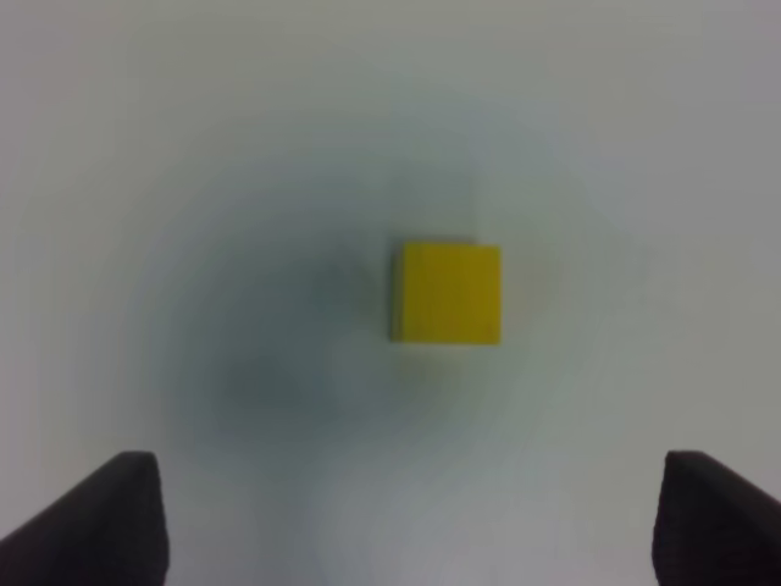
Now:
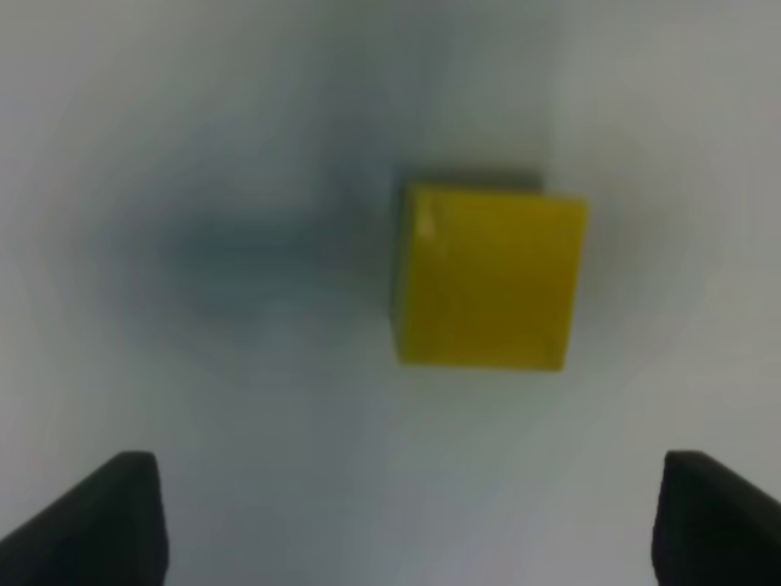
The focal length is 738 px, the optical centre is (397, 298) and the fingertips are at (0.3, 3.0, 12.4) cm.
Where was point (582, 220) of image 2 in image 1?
[499, 256]
